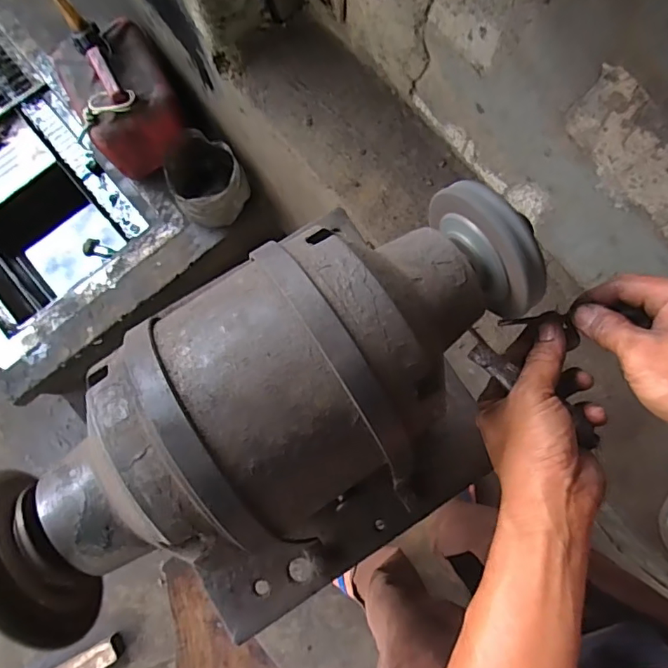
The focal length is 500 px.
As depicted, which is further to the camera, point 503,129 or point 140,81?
point 140,81

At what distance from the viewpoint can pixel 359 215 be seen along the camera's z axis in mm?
792

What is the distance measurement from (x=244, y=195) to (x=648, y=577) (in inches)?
41.18

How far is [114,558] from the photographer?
0.980 feet

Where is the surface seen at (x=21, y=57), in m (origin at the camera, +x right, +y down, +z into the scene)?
(-0.825, -0.730, 1.324)

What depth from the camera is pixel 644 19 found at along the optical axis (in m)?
0.422

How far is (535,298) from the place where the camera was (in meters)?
0.331

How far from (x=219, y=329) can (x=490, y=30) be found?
1.648 feet

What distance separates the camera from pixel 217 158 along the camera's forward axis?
3.962ft

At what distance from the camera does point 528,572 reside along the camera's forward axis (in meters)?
0.294

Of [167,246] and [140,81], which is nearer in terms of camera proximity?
[140,81]

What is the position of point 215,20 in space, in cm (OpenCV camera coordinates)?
(-17.8, -46.9, 75.1)

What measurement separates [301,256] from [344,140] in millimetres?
578

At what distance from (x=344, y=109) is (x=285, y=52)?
0.468 ft

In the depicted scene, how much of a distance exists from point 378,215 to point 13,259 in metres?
1.104

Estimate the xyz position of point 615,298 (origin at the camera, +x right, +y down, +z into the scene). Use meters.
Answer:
(0.191, -0.024, 0.341)

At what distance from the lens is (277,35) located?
832 mm

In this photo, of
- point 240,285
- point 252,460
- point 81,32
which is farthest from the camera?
point 81,32

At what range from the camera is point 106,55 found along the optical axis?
1018 mm

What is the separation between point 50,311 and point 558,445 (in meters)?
1.183

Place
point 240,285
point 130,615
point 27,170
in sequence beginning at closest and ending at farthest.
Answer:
point 240,285, point 27,170, point 130,615

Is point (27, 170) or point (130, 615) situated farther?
point (130, 615)

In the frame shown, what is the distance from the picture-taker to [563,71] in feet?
1.719
